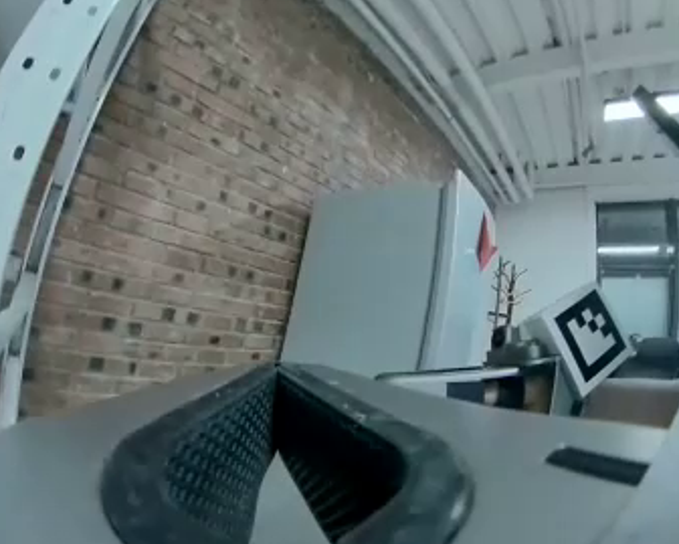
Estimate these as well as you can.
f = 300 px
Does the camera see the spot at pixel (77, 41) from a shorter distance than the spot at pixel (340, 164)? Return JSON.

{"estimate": true}

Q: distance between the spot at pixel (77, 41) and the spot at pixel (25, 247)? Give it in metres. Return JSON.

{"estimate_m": 0.73}

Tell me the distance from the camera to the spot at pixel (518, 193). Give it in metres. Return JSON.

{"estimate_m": 3.23}

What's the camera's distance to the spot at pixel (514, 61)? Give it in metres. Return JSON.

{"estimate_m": 1.80}

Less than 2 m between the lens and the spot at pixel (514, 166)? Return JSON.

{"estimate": false}

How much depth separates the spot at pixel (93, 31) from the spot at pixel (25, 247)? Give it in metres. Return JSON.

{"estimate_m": 0.39}

